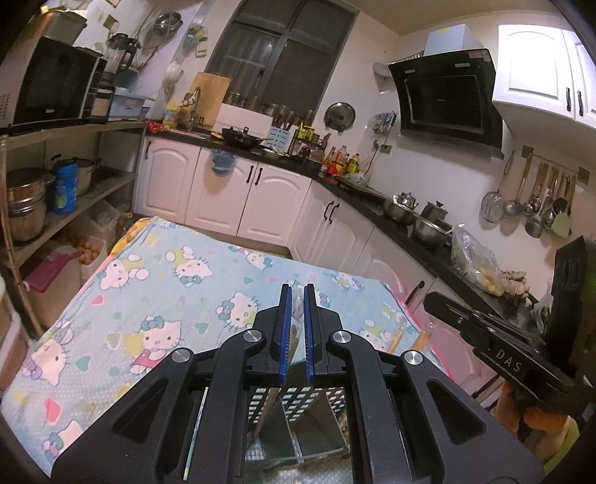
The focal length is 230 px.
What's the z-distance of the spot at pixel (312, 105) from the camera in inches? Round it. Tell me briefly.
Around 76 inches.
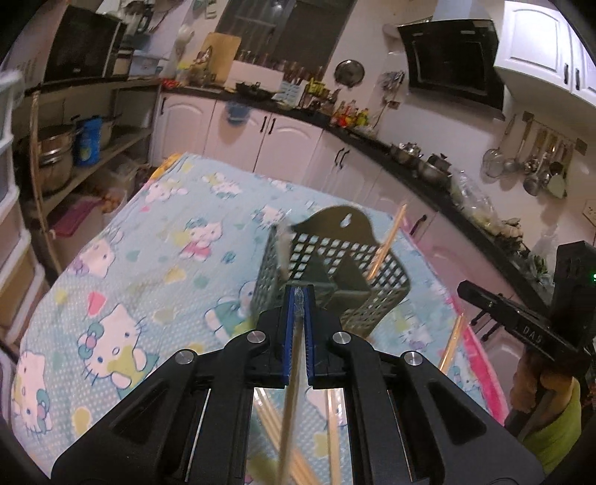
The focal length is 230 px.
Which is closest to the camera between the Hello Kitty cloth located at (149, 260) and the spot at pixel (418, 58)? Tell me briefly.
The Hello Kitty cloth located at (149, 260) is nearer.
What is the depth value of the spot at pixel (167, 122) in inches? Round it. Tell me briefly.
50 inches.
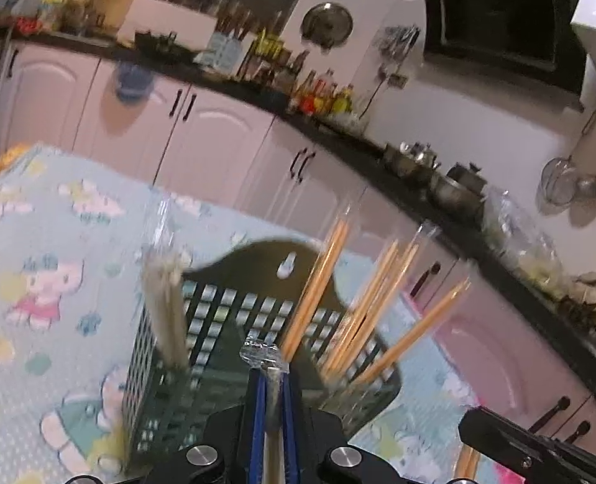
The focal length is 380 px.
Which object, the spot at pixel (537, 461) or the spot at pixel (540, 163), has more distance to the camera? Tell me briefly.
The spot at pixel (540, 163), I'd say.
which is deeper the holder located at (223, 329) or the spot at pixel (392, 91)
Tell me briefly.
That would be the spot at pixel (392, 91).
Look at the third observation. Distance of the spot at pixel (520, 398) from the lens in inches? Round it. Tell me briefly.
Close to 21 inches.
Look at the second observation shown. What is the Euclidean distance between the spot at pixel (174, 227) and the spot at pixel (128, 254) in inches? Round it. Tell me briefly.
It's about 4 inches.
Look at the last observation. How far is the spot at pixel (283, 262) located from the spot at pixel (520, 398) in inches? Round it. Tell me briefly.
Somewhere around 21 inches.
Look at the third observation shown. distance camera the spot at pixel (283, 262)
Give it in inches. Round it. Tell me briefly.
10 inches or so.
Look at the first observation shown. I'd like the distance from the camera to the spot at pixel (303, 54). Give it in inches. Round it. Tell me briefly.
Its depth is about 67 inches.
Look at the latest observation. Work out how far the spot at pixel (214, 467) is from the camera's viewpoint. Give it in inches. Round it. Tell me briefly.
That's 3 inches.
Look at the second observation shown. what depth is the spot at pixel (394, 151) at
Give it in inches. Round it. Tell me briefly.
About 37 inches.
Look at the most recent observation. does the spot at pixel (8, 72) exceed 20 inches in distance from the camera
Yep
